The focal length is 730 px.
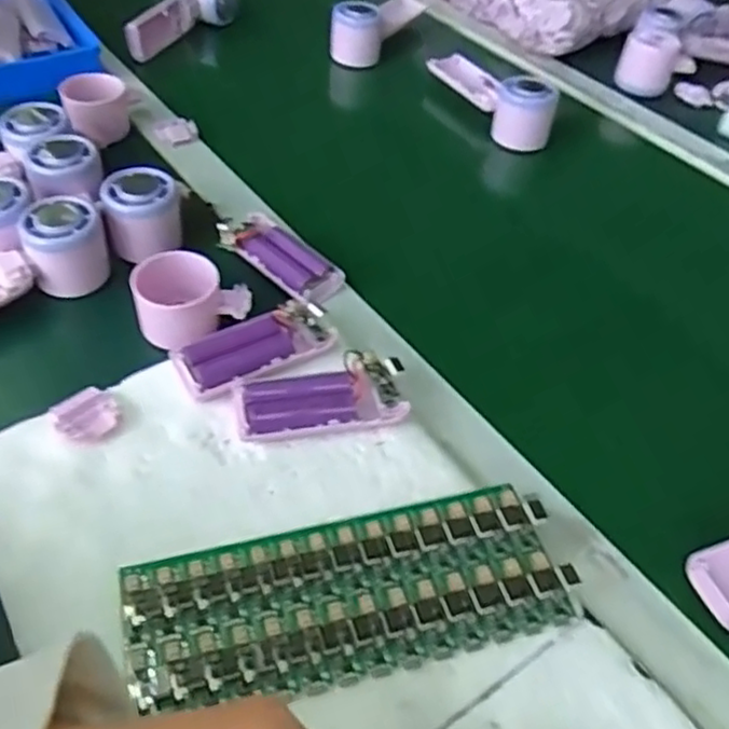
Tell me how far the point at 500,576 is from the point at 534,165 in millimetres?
617

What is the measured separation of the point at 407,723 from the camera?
0.35 m

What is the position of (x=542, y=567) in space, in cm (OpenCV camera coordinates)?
(9.3, 10.5, 39.1)

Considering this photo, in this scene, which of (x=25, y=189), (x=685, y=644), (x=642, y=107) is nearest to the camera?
(x=685, y=644)

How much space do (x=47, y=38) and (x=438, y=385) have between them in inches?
21.96

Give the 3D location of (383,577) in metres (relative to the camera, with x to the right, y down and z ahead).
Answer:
(0.010, 0.111, 0.388)

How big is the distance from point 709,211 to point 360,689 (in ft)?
2.17

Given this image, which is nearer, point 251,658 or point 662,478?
point 251,658

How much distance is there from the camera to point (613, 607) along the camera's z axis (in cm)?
40.5

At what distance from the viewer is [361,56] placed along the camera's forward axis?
2.698 feet

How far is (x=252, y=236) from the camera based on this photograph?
55.7 cm

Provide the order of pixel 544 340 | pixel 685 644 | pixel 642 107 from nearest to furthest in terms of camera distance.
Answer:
pixel 685 644 → pixel 642 107 → pixel 544 340

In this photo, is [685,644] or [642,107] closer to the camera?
[685,644]

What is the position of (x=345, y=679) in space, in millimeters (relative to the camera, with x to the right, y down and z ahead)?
(-9, 149, 355)

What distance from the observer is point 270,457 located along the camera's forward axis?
0.44 meters

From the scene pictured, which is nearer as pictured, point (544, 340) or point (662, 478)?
point (662, 478)

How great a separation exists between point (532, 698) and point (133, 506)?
0.23m

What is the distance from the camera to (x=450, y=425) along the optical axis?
485 millimetres

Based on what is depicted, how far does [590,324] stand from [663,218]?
15.0 centimetres

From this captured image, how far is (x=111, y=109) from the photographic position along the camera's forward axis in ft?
2.07

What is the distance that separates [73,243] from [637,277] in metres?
0.62

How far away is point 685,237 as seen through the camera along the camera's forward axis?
0.81 meters

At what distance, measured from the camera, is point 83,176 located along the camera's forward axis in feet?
1.81
